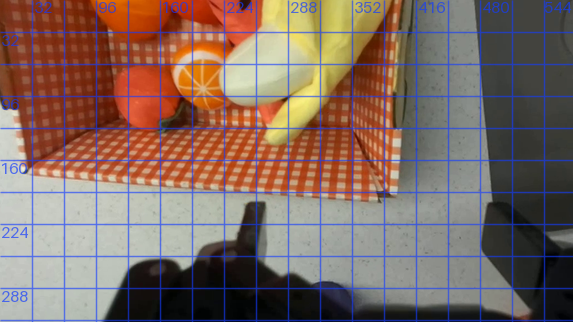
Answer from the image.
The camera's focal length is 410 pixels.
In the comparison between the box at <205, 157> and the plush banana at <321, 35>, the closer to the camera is the plush banana.
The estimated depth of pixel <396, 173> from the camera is 25cm.
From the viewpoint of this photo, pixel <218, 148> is 32cm away.
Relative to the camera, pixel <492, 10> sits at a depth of 43cm.
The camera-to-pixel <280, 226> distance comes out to 39cm.
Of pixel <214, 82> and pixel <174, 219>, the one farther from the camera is pixel <174, 219>.
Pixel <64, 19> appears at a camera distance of 31cm.
